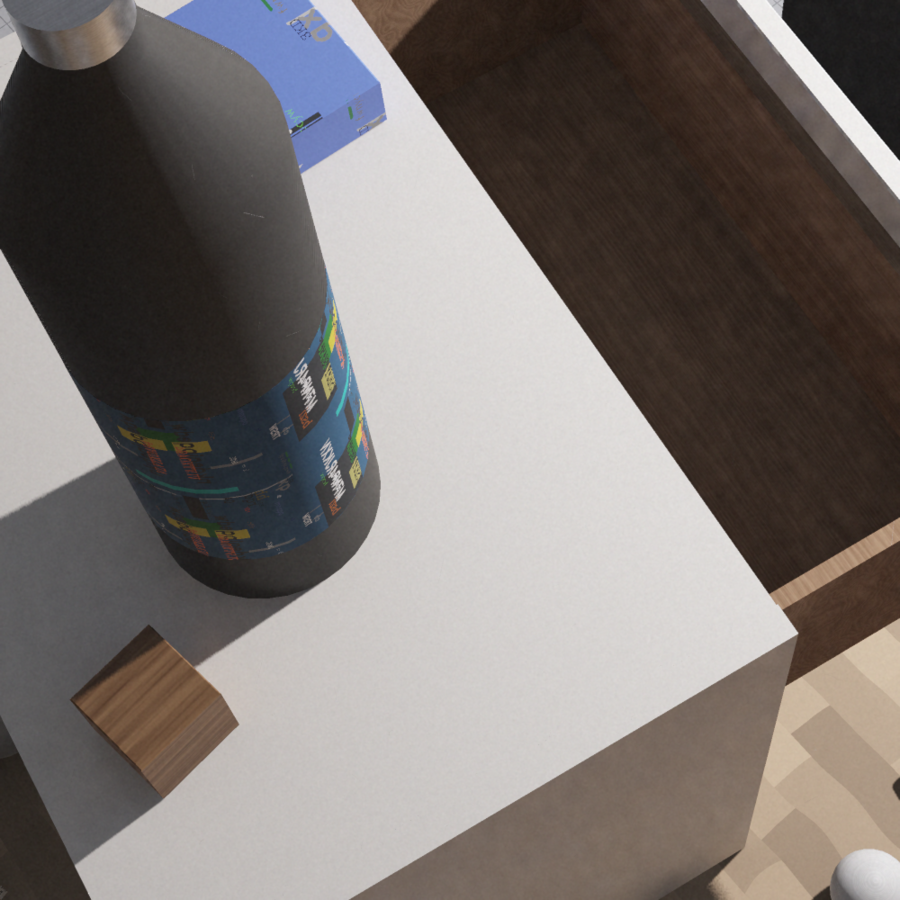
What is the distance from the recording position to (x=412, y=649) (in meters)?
0.728

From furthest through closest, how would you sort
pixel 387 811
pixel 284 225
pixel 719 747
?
pixel 719 747, pixel 387 811, pixel 284 225

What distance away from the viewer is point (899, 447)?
916mm

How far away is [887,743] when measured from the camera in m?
1.036

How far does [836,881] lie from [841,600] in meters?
0.234

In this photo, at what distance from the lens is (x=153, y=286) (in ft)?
1.734

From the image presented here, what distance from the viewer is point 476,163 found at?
0.998 m

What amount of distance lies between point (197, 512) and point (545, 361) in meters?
0.172

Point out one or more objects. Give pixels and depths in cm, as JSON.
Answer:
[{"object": "cube", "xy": [156, 710], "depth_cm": 68.6}]

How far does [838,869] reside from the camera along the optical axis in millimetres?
983

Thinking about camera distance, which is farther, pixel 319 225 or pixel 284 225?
pixel 319 225

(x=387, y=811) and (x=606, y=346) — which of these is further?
(x=606, y=346)

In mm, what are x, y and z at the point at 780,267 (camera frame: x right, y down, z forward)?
(159, -87, 947)

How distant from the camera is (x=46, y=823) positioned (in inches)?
41.45

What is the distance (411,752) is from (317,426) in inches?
5.42

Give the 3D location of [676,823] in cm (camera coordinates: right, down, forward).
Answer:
(10.1, 16.6, 87.9)

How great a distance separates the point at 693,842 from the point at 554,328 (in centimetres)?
29.2

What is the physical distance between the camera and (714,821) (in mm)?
921
